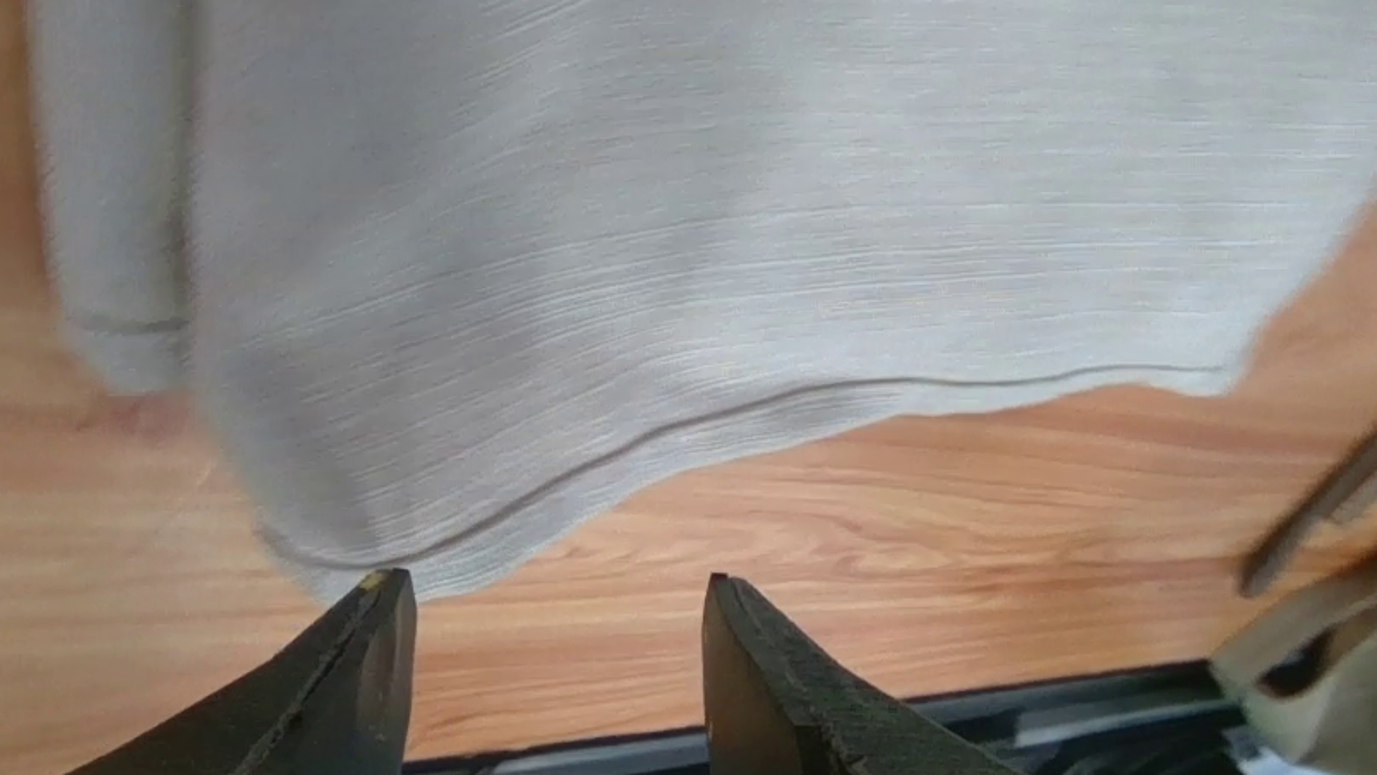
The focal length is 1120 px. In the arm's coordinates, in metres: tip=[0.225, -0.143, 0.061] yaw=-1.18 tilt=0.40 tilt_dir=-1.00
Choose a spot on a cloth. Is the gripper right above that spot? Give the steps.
Cloth: pixel (748, 138)
Going straight down, the gripper lands at: (435, 350)
Gap right in the image ≈ 0.052 m
Gap up in the image ≈ 0.029 m
Image right, in the arm's axes = (cos(yaw), sin(yaw)) = (cos(-1.18), sin(-1.18)) = (0.381, -0.925)
Image up, in the arm's axes = (-sin(yaw), cos(yaw)) = (0.925, 0.381)
Move = gap right × image right + gap up × image up = 0.052 × (0.381, -0.925) + 0.029 × (0.925, 0.381) = (0.047, -0.037) m
New position = tip + move = (0.225, -0.143) + (0.047, -0.037) = (0.272, -0.180) m
Length of the move = √(0.047² + (-0.037)²) = 0.060 m
Lined up (within 0.02 m)? 0.060 ≥ 0.02, so no
